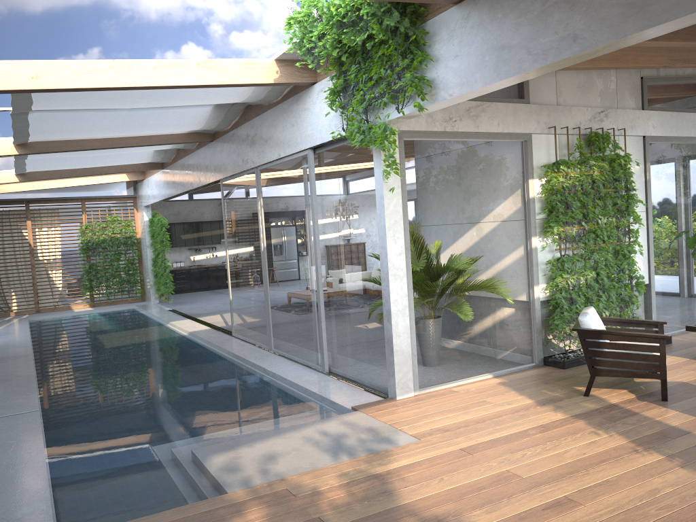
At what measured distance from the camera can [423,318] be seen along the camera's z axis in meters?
6.17

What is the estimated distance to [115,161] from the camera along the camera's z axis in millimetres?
12804

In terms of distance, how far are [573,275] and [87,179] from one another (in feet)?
42.9

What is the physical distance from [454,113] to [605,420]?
129 inches

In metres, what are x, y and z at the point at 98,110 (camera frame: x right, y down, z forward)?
(-3.31, -2.00, 8.01)

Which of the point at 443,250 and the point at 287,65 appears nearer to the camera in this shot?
the point at 443,250

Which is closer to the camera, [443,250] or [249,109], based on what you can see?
[443,250]

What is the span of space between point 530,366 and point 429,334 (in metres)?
1.46

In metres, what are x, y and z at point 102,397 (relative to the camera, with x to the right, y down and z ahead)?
(-2.91, 1.63, 7.16)

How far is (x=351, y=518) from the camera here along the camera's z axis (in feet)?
11.8

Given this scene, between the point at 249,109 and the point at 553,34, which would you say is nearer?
the point at 553,34

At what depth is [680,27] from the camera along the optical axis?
3331 mm

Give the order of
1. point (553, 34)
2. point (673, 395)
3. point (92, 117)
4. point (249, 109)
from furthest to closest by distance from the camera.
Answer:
point (249, 109), point (92, 117), point (673, 395), point (553, 34)

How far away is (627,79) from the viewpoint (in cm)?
760

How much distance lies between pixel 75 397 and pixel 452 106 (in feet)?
18.1

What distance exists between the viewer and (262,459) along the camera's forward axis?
464cm

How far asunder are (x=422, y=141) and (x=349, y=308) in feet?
6.74

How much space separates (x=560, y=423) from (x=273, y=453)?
93.0 inches

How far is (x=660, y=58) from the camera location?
23.2 feet

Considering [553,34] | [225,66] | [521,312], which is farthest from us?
[521,312]

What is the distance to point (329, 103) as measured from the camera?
6.36 metres

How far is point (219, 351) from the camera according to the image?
9.60 meters

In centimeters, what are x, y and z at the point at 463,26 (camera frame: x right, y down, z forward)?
(89, -181, 464)
